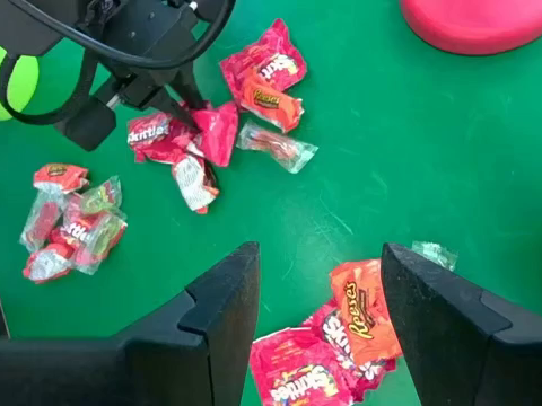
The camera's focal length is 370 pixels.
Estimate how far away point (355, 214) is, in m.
0.326
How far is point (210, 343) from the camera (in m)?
0.061
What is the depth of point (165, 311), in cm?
6.6
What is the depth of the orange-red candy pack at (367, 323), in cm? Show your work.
Real size: about 7.6 cm
Edges: (352, 262), (376, 358)
Apparent size = sqrt((376 - 352)^2 + (358 - 262)^2) = 99 px
Depth = focal length * real size / apparent size = 370 * 7.6 / 99 = 28.4 cm
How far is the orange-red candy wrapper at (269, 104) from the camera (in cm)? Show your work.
Real size: about 2.7 cm
Edges: (262, 117), (277, 92)
Apparent size = sqrt((277 - 262)^2 + (117 - 92)^2) = 29 px
Depth = focal length * real size / apparent size = 370 * 2.7 / 29 = 34.4 cm
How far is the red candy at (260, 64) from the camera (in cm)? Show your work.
Real size: about 7.7 cm
Edges: (227, 82), (294, 47)
Apparent size = sqrt((294 - 227)^2 + (82 - 47)^2) = 76 px
Depth = focal length * real size / apparent size = 370 * 7.7 / 76 = 37.5 cm
